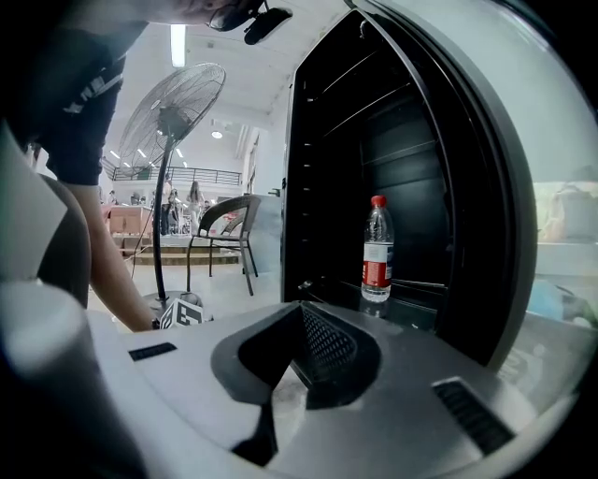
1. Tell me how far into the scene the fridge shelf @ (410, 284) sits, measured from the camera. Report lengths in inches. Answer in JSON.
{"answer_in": 13.7}
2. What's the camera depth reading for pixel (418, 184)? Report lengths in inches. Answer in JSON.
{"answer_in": 13.1}
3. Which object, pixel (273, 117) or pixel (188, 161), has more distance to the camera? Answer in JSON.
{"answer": "pixel (188, 161)"}
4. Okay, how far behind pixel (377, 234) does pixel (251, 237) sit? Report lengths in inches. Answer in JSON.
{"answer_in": 44.8}
